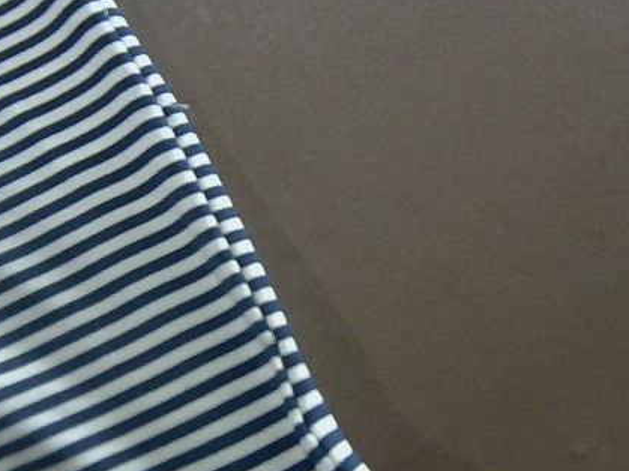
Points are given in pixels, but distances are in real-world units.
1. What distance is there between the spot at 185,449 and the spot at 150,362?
The straight-line distance between the spot at 185,449 and the spot at 150,362 is 2.2 cm.
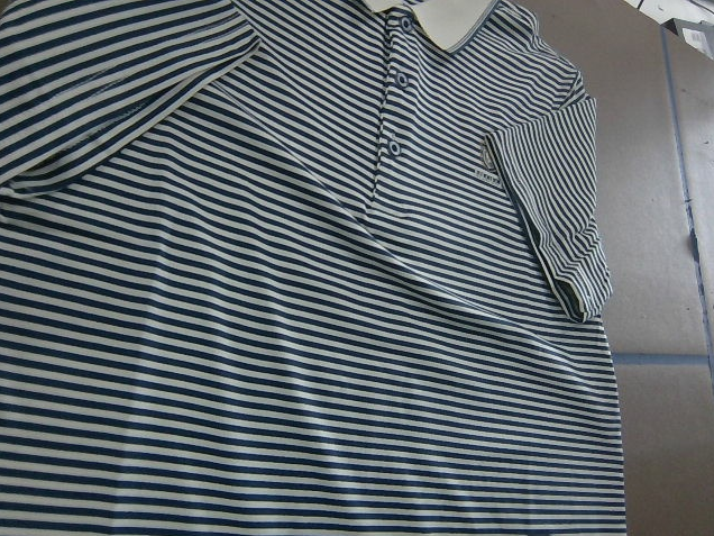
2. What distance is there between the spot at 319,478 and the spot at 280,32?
The straight-line distance between the spot at 319,478 and the spot at 280,32 is 26.0 cm.
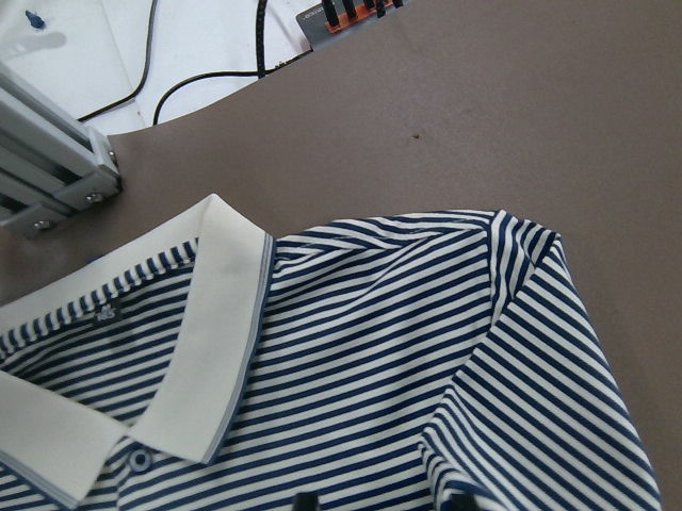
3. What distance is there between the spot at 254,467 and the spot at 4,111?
The straight-line distance between the spot at 254,467 and the spot at 4,111 is 18.7 cm.
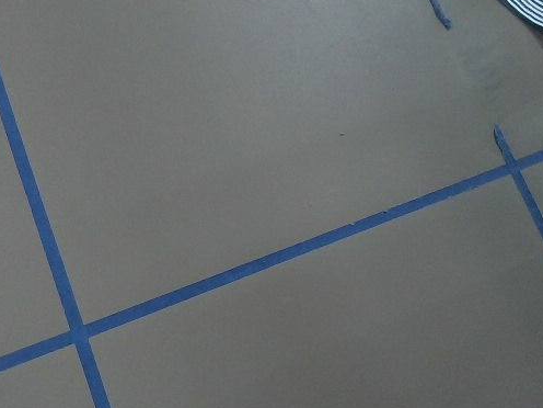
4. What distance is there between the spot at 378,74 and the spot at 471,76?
The straight-line distance between the spot at 378,74 and the spot at 471,76 is 9.3 cm.
